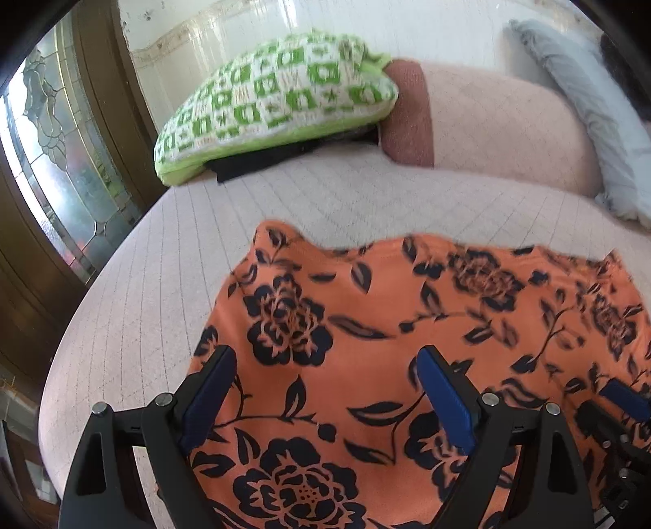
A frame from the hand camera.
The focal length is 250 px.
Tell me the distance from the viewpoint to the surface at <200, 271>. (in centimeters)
28.7

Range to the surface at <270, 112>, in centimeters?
32.1

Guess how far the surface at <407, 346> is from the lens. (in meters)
0.155

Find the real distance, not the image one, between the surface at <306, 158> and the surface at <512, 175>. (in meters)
0.413

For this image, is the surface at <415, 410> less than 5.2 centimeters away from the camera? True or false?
false

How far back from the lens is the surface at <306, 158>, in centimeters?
43.0

